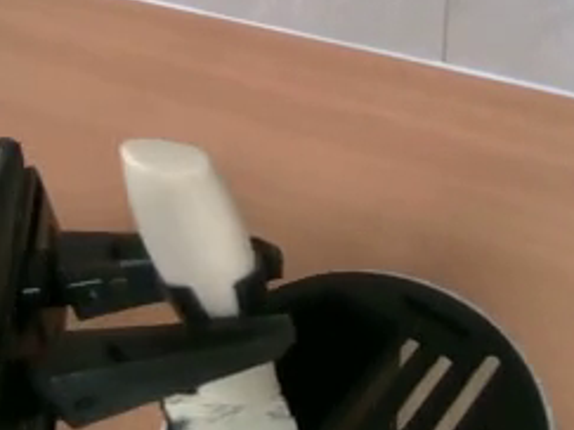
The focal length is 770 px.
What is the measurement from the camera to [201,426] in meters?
0.29

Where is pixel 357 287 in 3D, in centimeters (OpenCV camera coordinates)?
(3.1, 3.2, 34.9)

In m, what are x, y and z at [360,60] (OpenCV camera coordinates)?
(0.076, -0.163, 0.806)

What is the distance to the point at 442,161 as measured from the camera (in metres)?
0.69

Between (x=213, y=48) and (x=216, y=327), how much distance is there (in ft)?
2.17

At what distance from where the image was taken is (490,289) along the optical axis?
1.923ft

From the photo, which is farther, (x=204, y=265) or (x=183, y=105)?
(x=183, y=105)

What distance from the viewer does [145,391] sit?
0.23 metres

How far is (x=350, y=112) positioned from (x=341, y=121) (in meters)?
0.02

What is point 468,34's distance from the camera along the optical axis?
2.357 feet

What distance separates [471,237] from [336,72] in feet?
0.85

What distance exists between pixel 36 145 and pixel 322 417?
53.3 cm

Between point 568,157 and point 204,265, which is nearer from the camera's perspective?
point 204,265

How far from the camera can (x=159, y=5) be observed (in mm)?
913

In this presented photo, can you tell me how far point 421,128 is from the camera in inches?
28.45

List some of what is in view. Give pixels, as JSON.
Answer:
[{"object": "handle", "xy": [185, 220]}]

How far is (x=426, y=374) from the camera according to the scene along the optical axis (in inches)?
12.50

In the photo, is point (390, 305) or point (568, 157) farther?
point (568, 157)
